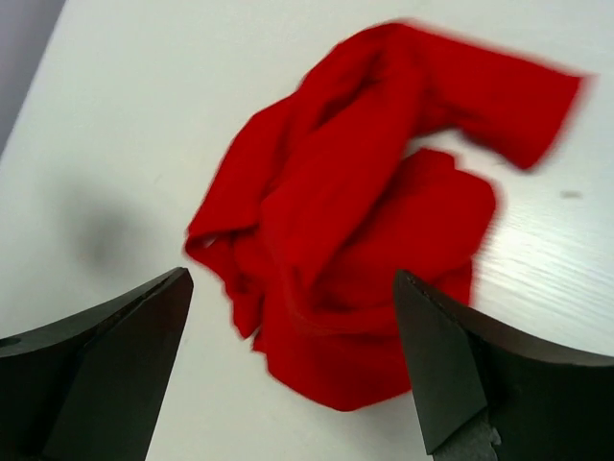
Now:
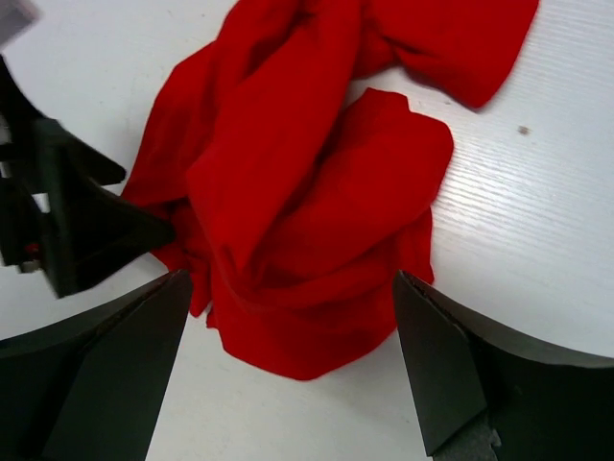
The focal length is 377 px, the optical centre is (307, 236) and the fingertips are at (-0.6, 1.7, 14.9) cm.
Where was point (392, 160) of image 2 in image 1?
[440, 211]
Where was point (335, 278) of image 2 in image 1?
[382, 311]
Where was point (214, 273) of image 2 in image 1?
[270, 296]
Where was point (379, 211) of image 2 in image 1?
[426, 255]
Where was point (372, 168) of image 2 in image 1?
[421, 216]
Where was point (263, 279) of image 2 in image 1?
[322, 303]
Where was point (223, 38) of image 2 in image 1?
[299, 95]
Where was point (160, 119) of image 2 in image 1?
[236, 158]
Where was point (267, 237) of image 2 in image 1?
[328, 265]
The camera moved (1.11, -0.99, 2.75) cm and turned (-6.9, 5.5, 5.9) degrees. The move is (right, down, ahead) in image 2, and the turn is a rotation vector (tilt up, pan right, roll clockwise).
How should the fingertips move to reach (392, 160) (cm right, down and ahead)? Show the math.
Match in image 1: (440, 211)
Lens distortion: small
Without the rotation = (440, 211) rotated by (6.9, -5.5, -5.9) degrees = (397, 155)
Disparity in x = 397 − 392 = 5 px, too small to triangulate
Depth by eye ≈ 23.3 cm
Right of the camera = (x − centre x) × depth ÷ focal length = (392 − 307) × 23.3 ÷ 377 = 5.3 cm
Down from the camera = (y − centre y) × depth ÷ focal length = (160 − 236) × 23.3 ÷ 377 = -4.7 cm
From the fingertips = (right, down, depth) − fingertips = (5.3, -4.7, 23.3) − (-0.6, 1.7, 14.9) = (5.9, -6.4, 8.4) cm
Between the fingers? no
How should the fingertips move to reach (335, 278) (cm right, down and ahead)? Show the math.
Match in image 1: (382, 311)
Lens distortion: small
Without the rotation = (382, 311) rotated by (6.9, -5.5, -5.9) degrees = (349, 258)
Disparity in y = 258 − 278 = -20 px
Pixels from centre = 258 − 236 = 22 px
Depth = (focal length × move down − pixels from centre × move ahead) ÷ disparity = (377 × (-0.99) − 22 × 2.75) ÷ (-20) = (-373.23 − 60.5) ÷ (-20) = -433.73 ÷ (-20) = 21.7 cm
Right of the camera = (x − centre x) × depth ÷ focal length = (335 − 307) × 21.7 ÷ 377 = 1.6 cm
Down from the camera = (y − centre y) × depth ÷ focal length = (278 − 236) × 21.7 ÷ 377 = 2.4 cm
From the fingertips = (right, down, depth) − fingertips = (1.6, 2.4, 21.7) − (-0.6, 1.7, 14.9) = (2.2, 0.7, 6.8) cm
Between the fingers? no
